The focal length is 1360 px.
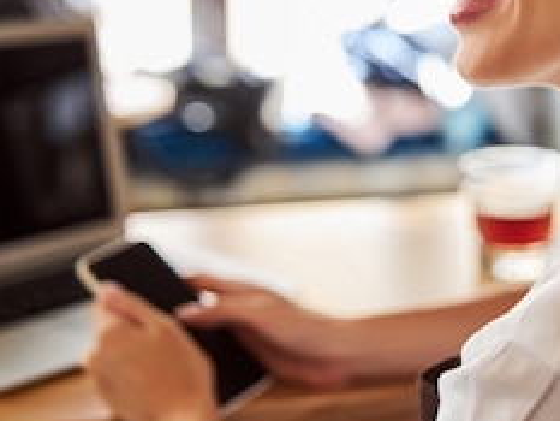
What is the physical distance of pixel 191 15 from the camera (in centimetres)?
424

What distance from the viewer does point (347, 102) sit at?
424 cm

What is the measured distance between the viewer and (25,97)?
5.42ft

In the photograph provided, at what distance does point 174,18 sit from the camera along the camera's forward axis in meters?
4.24

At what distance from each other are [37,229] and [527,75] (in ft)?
2.84

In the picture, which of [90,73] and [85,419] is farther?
[90,73]

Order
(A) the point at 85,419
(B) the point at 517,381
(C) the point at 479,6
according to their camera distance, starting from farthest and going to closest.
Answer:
1. (A) the point at 85,419
2. (C) the point at 479,6
3. (B) the point at 517,381

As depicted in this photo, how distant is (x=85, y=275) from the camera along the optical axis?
1.30m

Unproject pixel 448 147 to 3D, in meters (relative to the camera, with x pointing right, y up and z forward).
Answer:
(0.50, 0.19, 4.05)

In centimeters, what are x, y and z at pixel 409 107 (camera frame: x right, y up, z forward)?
(39, 31, 406)

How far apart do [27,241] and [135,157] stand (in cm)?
227

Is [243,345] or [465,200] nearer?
[243,345]

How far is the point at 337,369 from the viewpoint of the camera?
4.28 feet

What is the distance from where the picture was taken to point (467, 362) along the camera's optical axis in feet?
2.51

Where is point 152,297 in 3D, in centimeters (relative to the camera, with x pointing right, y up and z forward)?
(-12, -8, 132)

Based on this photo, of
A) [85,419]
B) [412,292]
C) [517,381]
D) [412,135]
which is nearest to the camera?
[517,381]

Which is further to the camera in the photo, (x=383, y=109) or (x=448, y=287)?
(x=383, y=109)

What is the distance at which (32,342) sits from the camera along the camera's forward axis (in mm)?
1422

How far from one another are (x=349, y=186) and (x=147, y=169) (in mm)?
597

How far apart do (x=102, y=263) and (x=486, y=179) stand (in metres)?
0.52

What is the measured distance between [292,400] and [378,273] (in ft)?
1.39

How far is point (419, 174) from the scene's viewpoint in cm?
407

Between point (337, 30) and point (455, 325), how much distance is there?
3.11m
